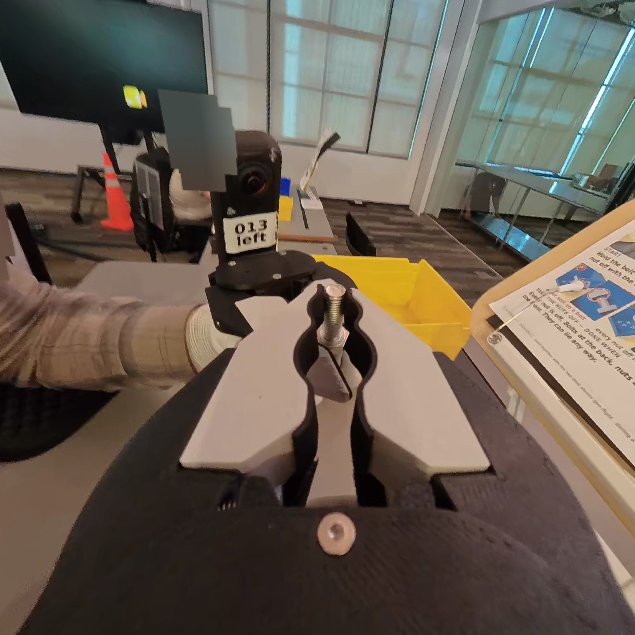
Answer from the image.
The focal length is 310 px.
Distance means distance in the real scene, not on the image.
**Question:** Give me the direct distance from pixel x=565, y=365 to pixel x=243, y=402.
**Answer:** ~11.0 in.

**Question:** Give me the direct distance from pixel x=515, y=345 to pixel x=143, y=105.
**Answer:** ~154.9 in.

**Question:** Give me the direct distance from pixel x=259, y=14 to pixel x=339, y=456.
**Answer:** ~210.8 in.

